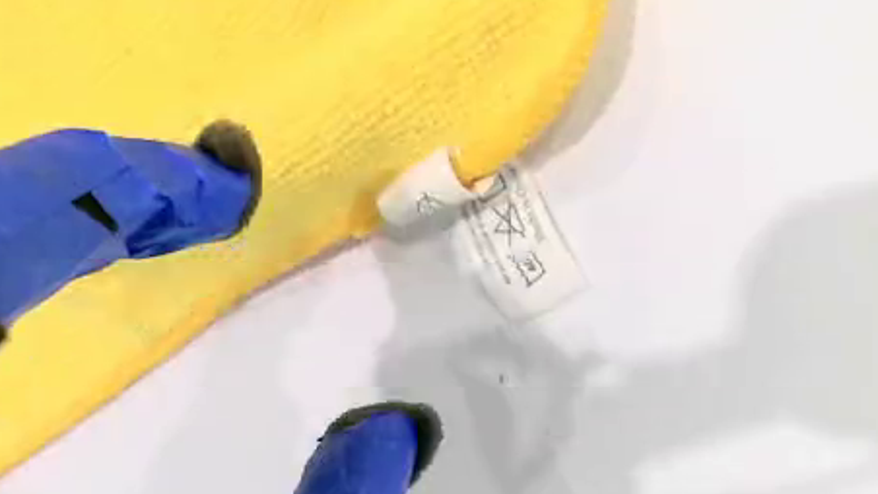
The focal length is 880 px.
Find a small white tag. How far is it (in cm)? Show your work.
Position in the image: (509, 242)
Endpoints: (483, 194), (547, 310)
Apparent span = sqrt((547 - 483)**2 + (310 - 194)**2) = 132 px
Actual span ~ 3.4 cm
Depth = focal length * actual span / apparent span = 880 * 3.4 / 132 = 22.7 cm
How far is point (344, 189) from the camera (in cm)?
21.5
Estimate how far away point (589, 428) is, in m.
0.22
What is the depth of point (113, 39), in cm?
24.9
